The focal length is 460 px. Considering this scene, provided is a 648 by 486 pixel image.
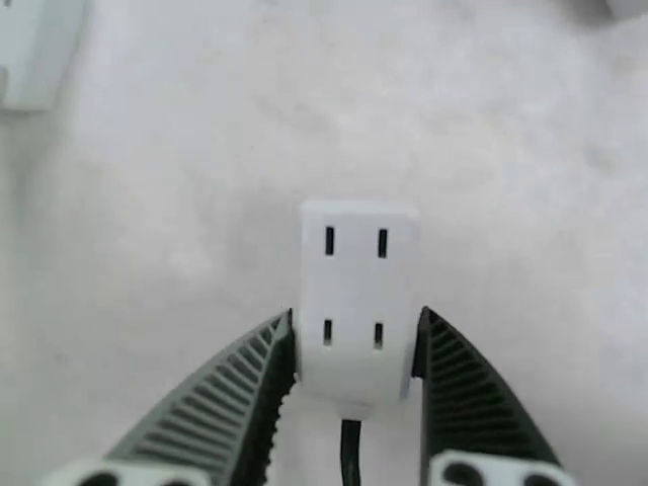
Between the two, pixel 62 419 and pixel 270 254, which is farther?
pixel 62 419

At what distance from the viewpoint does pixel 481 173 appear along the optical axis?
6.03 inches

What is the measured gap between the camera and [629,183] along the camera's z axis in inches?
5.88

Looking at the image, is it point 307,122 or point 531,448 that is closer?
point 531,448

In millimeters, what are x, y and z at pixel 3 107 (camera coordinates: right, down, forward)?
(-98, -41, 140)

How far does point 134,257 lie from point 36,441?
0.100 m

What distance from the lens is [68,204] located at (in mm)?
171

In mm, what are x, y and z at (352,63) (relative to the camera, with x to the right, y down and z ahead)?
(9, -59, 149)

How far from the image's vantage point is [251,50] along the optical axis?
0.497 ft

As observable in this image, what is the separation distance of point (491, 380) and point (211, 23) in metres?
0.136

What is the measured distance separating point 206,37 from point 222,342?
0.110 metres

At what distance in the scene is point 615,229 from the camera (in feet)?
0.502

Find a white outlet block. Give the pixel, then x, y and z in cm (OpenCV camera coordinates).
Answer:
[359, 254], at (0.8, 0.3, 10.4)

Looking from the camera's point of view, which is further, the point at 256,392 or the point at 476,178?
the point at 476,178

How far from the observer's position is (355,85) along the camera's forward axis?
0.494 feet

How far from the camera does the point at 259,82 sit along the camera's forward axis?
15.4cm

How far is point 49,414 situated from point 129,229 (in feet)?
0.304

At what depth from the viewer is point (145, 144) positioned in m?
0.163
